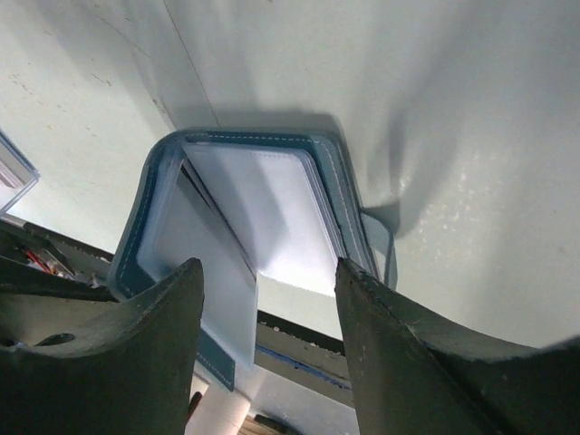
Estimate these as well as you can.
camera-to-spot at pixel [511, 340] distance ... 7.1 inches
foreground pick, the spot at pixel [246, 262] vs the spot at pixel [154, 182] ... the spot at pixel [154, 182]
dist the spot at pixel [142, 382] to the spot at pixel [246, 262] ... 5.6 inches
